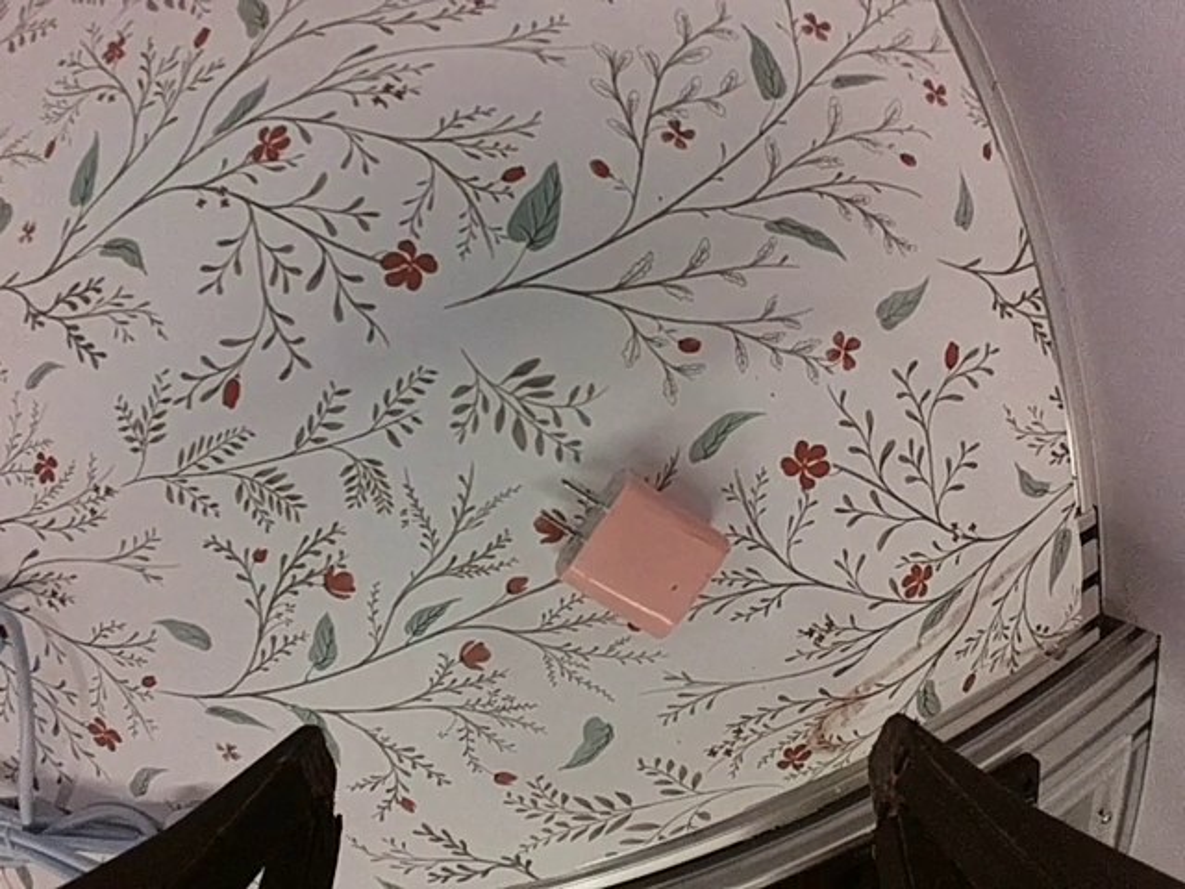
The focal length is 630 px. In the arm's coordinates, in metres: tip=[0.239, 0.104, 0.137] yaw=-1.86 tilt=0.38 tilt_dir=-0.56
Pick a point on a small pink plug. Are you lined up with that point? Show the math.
Small pink plug: pixel (643, 556)
Going straight down, the gripper lands at: (564, 583)
Offset right in the picture ≈ 0.025 m
Offset up in the picture ≈ 0.008 m
Picture right, in the arm's axes = (cos(yaw), sin(yaw)) = (cos(-1.86), sin(-1.86)) = (-0.285, -0.958)
Picture up, in the arm's axes = (-sin(yaw), cos(yaw)) = (0.958, -0.285)
Move = offset right × picture right + offset up × picture up = 0.025 × (-0.285, -0.958) + 0.008 × (0.958, -0.285) = (0.001, -0.026) m
Goal = tip + move = (0.239, 0.104) + (0.001, -0.026) = (0.240, 0.078) m
Distance to move = √(0.001² + (-0.026)²) = 0.026 m
Lined up (within 0.02 m)? 0.026 ≥ 0.02, so no
